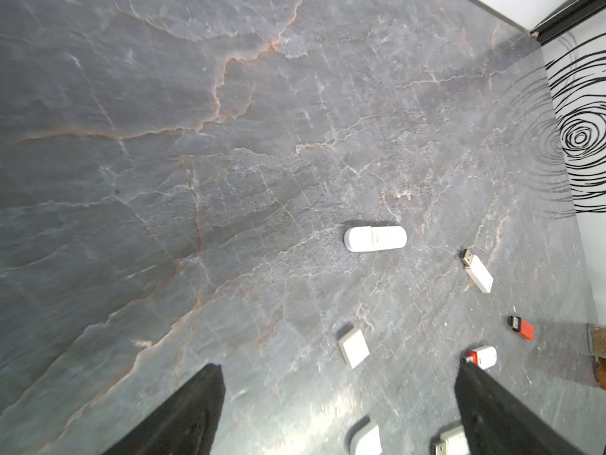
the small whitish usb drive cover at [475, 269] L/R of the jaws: Right
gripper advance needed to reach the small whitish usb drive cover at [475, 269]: 16cm
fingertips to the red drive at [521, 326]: 31cm
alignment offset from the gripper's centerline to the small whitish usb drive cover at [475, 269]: Right: 14cm; down: 7cm
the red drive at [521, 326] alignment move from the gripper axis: Right: 22cm; down: 15cm
